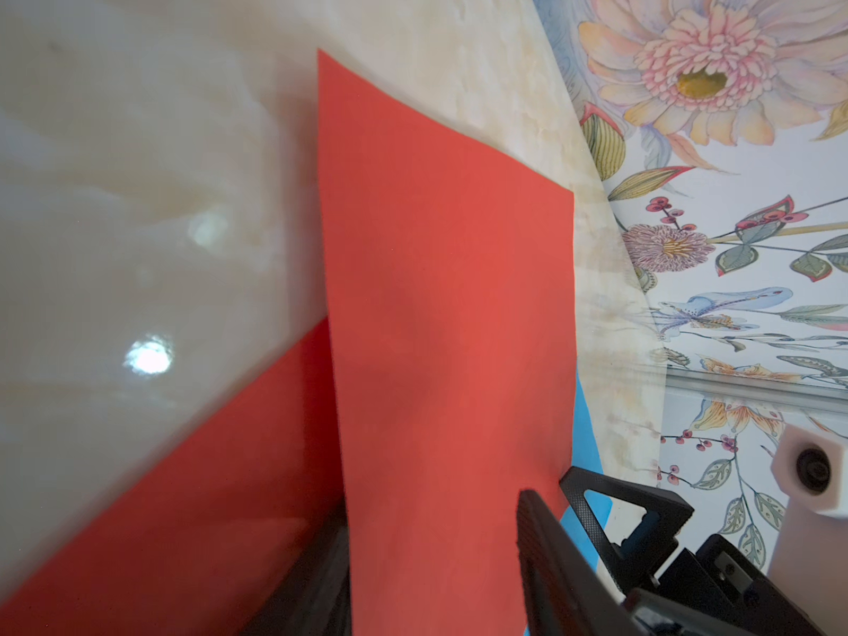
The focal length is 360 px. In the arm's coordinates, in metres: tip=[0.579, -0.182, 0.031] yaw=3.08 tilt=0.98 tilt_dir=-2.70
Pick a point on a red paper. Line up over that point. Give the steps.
Red paper: at (183, 557)
Where the gripper would land: (401, 491)
Offset right in the image ≈ -0.053 m
Offset up in the image ≈ 0.009 m, ignoring height (the point only appears below the landing spot because of the viewpoint)
Image right, in the arm's axes = (cos(yaw), sin(yaw)) = (cos(3.08), sin(3.08)) = (-0.998, 0.062)
Image up, in the arm's axes = (-sin(yaw), cos(yaw)) = (-0.062, -0.998)
Move = offset right · image right + offset up · image up = -0.053 · (-0.998, 0.062) + 0.009 · (-0.062, -0.998) = (0.052, -0.012) m
Target = tip + move = (0.579, -0.182) + (0.052, -0.012) = (0.631, -0.194) m
Distance to move = √(0.052² + (-0.012)²) = 0.053 m
Lined up to begin with (within 0.02 m)? 0.053 ≥ 0.02, so no
